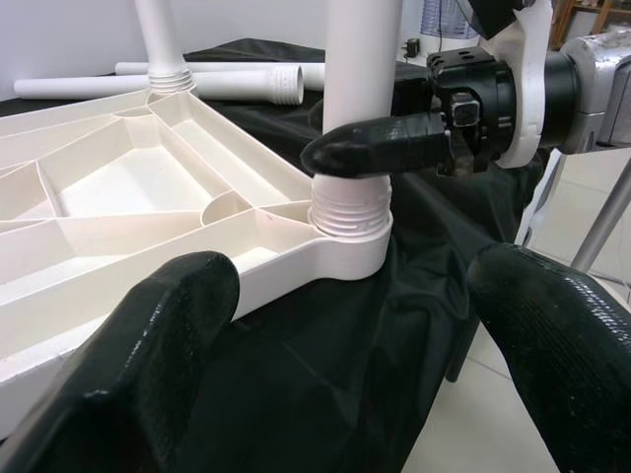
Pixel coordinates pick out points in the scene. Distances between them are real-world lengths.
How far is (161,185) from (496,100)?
0.249 m

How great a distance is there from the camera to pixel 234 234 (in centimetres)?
24.9

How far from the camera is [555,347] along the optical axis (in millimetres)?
69

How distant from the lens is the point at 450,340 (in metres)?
0.211

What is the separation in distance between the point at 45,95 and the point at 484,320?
1.710 feet

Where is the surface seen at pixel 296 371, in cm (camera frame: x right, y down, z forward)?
(-1.1, 6.7, 19.5)

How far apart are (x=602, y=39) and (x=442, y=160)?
86 mm

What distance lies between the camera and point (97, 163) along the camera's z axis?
0.336m

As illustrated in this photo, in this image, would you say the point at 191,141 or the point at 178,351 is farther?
the point at 191,141

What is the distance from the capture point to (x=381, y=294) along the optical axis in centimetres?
23.3

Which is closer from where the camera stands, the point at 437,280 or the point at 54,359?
the point at 54,359

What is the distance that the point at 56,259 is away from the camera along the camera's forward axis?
242 mm

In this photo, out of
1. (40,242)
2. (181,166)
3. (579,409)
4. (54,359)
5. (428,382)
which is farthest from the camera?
(181,166)

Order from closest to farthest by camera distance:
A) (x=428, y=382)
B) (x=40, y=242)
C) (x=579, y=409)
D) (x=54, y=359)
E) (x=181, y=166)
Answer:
(x=579, y=409), (x=54, y=359), (x=428, y=382), (x=40, y=242), (x=181, y=166)

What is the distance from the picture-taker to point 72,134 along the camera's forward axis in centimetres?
33.8

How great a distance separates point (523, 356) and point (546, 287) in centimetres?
1.4

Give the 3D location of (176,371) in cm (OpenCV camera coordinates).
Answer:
(-2.4, 2.3, 6.8)

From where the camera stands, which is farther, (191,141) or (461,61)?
(191,141)

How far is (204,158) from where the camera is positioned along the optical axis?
0.345m

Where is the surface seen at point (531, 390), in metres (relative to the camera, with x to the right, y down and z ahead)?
(0.040, 0.029, 0.075)

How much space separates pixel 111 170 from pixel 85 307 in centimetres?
16.9

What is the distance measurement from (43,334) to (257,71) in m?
0.350

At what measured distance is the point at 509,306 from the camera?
3.18 inches
